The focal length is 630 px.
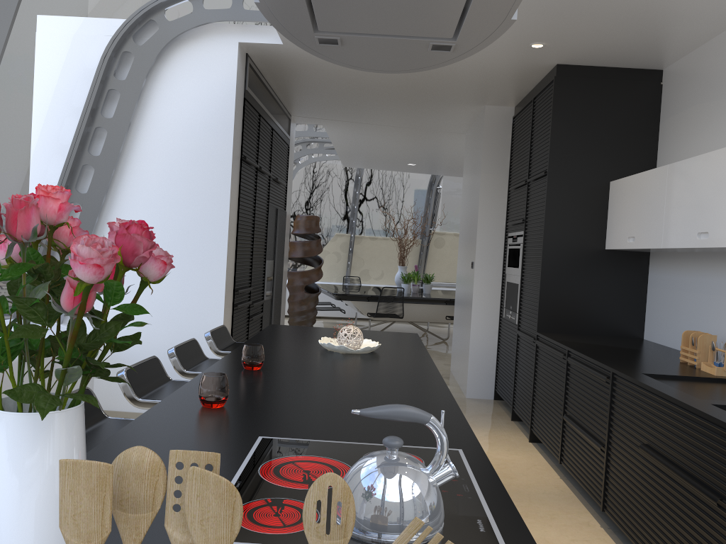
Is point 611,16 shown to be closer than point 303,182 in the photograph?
Yes

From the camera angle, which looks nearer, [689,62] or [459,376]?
[689,62]

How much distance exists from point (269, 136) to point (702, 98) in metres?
3.68

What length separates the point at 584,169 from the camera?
477 centimetres

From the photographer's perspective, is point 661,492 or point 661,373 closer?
point 661,492

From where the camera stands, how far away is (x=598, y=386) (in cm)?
351

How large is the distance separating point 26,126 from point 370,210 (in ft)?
30.0

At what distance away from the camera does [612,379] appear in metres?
3.30

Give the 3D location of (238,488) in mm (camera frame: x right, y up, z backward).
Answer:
(-269, -468, -1360)

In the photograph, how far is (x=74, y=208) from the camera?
0.87 meters

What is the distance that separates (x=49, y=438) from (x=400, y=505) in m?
0.62

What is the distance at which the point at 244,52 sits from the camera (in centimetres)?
490

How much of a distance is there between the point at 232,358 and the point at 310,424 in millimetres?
1131

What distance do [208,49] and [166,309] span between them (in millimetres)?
1985

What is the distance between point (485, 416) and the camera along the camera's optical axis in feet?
18.3

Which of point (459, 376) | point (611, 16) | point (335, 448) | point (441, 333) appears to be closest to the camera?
point (335, 448)

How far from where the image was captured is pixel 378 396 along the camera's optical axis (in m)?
2.33

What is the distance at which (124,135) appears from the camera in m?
4.67

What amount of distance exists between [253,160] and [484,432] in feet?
9.79

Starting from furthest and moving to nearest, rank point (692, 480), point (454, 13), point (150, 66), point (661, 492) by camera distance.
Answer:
1. point (150, 66)
2. point (661, 492)
3. point (692, 480)
4. point (454, 13)

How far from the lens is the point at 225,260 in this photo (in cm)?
475

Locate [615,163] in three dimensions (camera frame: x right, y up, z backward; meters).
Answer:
(1.92, 0.83, -4.77)

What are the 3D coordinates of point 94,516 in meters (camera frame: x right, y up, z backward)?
(-0.28, -0.25, -0.66)
